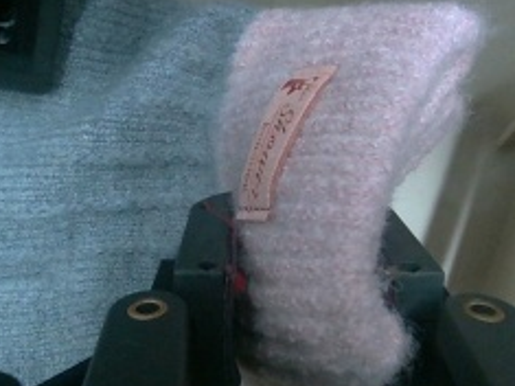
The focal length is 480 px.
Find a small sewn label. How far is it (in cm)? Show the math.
Position in the image: (283, 141)
Edge pixels: (241, 221), (310, 69)
Apparent size = √((310 - 241)² + (221 - 69)²) = 167 px
Real size ≈ 2.9 cm
Distance = focal length · real size / apparent size = 480 · 2.9 / 167 = 8.3 cm
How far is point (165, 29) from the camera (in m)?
0.113
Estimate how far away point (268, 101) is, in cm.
8.7
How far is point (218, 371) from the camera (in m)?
0.078
